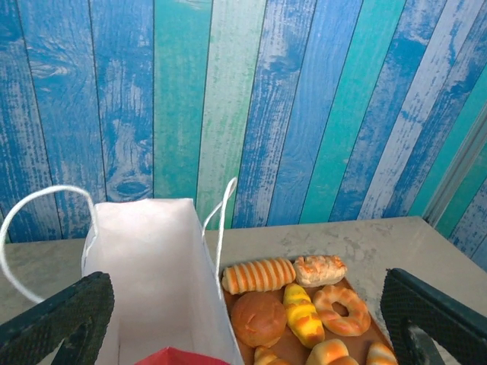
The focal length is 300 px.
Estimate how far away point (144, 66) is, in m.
0.518
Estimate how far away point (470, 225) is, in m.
0.835
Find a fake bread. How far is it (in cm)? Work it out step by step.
Position in the image: (305, 323)
Edge pixels: (288, 321), (315, 309)
Apparent span = sqrt((315 - 288)^2 + (321 - 309)^2) = 30 px
Actual span ≈ 5.2 cm
Distance from the camera = focal length * actual span / apparent span = 300 * 5.2 / 30 = 52.0 cm
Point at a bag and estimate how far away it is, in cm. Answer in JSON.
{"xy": [148, 242], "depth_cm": 37.7}
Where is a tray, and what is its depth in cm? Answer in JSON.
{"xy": [288, 349], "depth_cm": 48.7}
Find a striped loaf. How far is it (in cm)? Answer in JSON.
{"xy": [264, 275], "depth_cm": 56.7}
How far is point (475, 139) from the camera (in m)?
0.804
